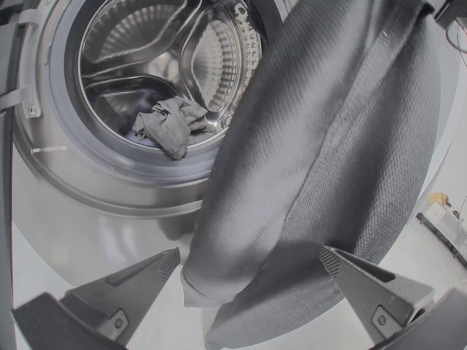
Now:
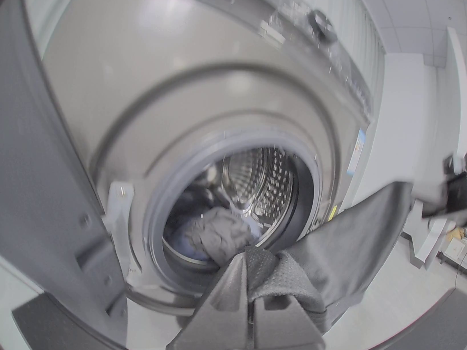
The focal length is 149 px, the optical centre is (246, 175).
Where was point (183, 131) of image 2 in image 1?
out of view
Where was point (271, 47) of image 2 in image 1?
out of view
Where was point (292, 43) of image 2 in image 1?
out of view
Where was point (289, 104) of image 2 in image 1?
out of view
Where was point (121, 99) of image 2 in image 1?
out of view
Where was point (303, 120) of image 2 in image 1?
out of view
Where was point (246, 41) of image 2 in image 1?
out of view
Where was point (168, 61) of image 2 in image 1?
out of view
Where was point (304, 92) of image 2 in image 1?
out of view
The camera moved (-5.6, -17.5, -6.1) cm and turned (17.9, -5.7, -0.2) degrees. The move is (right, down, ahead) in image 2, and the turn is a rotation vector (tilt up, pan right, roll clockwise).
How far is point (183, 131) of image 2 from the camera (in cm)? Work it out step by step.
Match in image 1: out of view, so can't triangulate
Estimated depth: about 13.9 cm
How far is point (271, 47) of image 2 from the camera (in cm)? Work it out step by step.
Match in image 1: out of view, so can't triangulate
Estimated depth: about 13.5 cm
